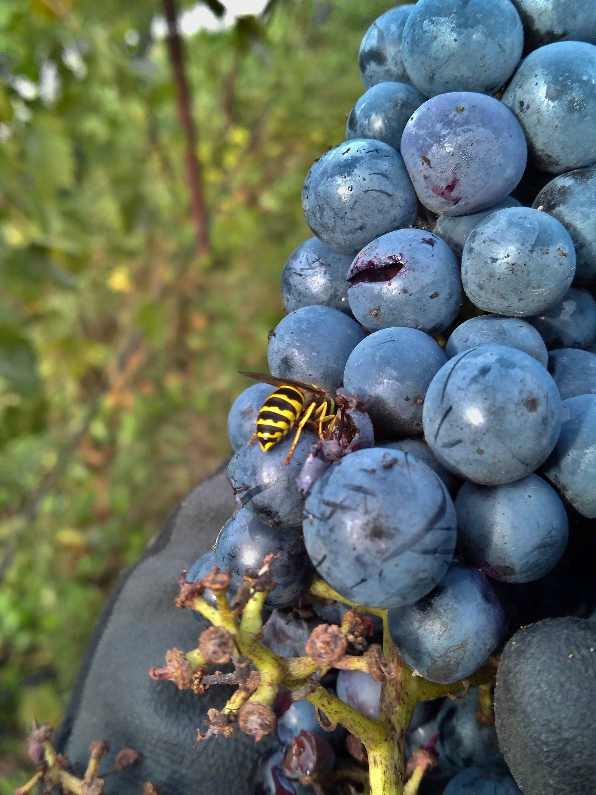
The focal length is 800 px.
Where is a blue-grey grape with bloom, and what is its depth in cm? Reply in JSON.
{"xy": [379, 527], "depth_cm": 8.2}
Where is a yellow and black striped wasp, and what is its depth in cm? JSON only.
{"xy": [291, 411], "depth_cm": 9.3}
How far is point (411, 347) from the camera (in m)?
0.097
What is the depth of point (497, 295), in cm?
9.9
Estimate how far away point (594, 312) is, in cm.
10.9
